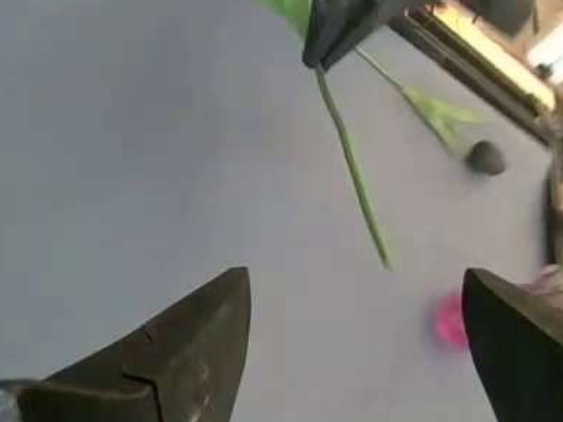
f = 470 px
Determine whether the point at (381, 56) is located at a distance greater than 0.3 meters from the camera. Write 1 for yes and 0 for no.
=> 1
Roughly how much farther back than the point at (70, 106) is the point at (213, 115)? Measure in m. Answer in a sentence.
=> The additional distance from the camera to the point at (213, 115), beyond the point at (70, 106), is 0.059 meters.
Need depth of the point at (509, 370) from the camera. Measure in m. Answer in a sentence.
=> The depth of the point at (509, 370) is 0.081 meters.
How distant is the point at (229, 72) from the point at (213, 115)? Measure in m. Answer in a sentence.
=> As the crow flies, the point at (213, 115) to the point at (229, 72) is 0.057 meters.
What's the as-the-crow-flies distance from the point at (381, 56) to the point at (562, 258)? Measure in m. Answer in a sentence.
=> The straight-line distance between the point at (381, 56) and the point at (562, 258) is 0.328 meters.
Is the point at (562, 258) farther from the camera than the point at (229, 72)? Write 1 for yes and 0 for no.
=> 1
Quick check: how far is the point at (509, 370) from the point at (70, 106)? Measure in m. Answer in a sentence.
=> The distance from the point at (509, 370) to the point at (70, 106) is 0.335 meters.
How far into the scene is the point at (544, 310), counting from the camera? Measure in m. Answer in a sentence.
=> The distance from the camera to the point at (544, 310) is 0.078 meters.
